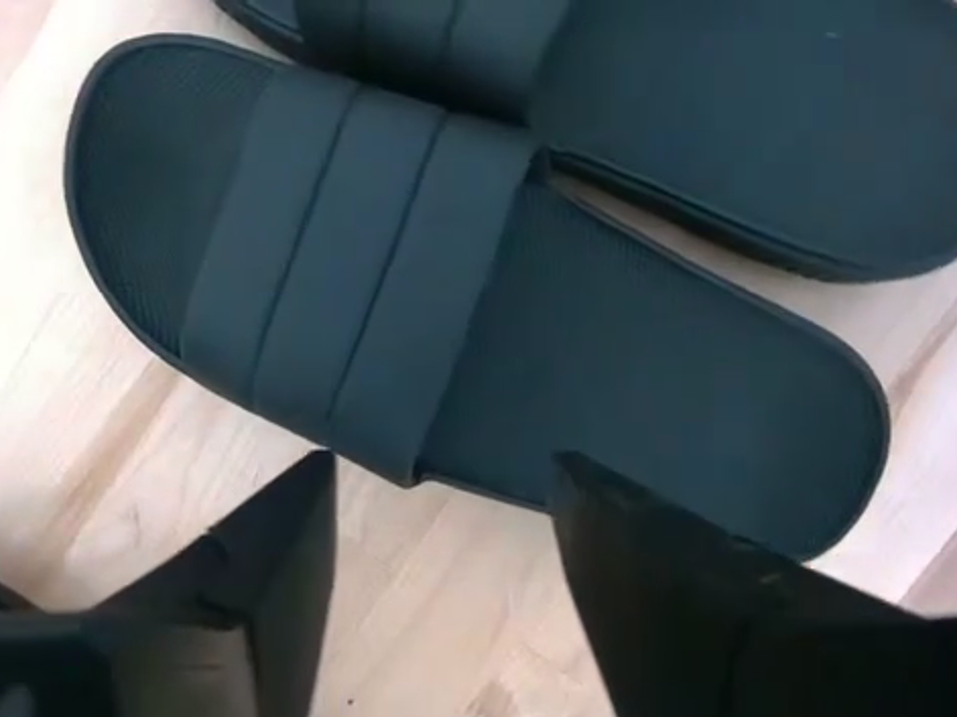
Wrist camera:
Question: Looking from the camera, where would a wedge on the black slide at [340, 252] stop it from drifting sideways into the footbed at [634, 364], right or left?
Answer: Right.

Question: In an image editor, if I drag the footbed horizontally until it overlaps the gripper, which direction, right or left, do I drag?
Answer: Left.

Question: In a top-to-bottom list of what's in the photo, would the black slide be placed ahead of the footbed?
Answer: Yes.

